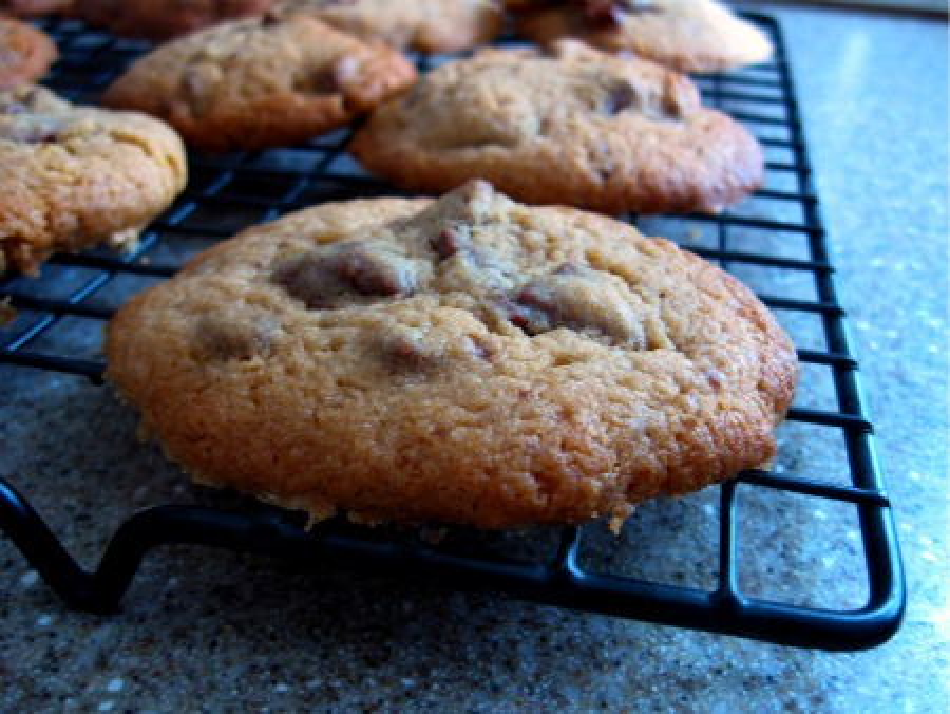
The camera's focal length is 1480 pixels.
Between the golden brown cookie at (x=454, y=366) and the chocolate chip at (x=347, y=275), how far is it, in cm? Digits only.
2.1
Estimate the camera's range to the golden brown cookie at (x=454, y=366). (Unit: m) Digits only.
0.151
